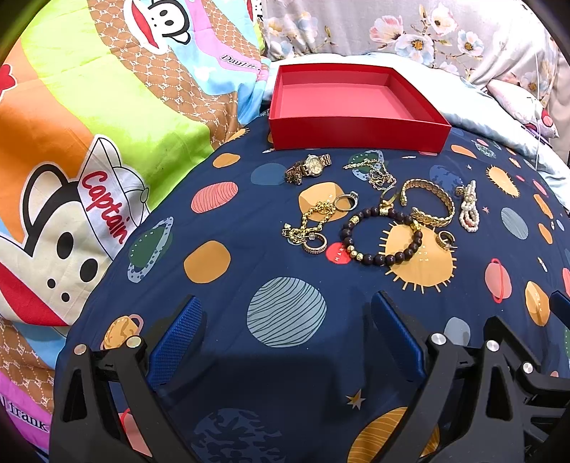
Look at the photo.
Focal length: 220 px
the gold watch located at column 308, row 168 depth value	21.4 centimeters.
the dark blue planet sheet located at column 248, row 199 camera distance	20.1 centimeters.
nearer the camera, pixel column 308, row 56 or the red box located at column 356, row 133	The red box located at column 356, row 133.
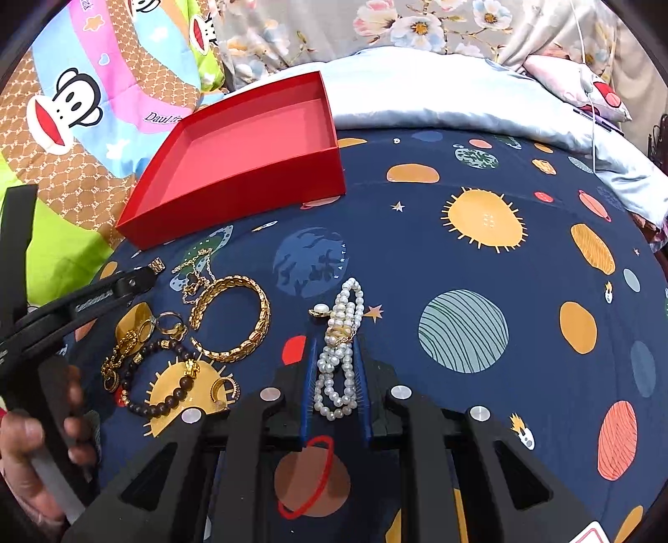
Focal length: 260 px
the pale quilt located at column 439, row 92 depth value	33.8 centimeters.
the empty red tray located at column 234, row 201 camera distance	20.0 centimeters.
nearer the camera, pixel column 116, row 257 or pixel column 465, row 176	Pixel column 465, row 176.
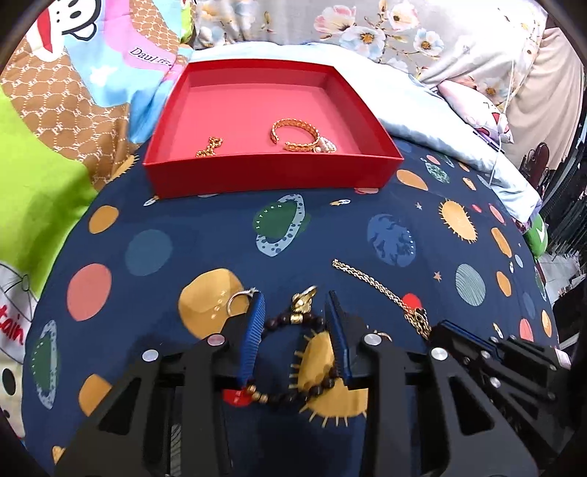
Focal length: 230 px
the space-print bed cover located at column 330, row 228 depth value	18.6 centimeters.
pixel column 406, row 369 camera distance	6.2 centimeters.
nearer the camera, pixel column 192, row 170 or the red box located at column 271, row 176	Pixel column 192, row 170.
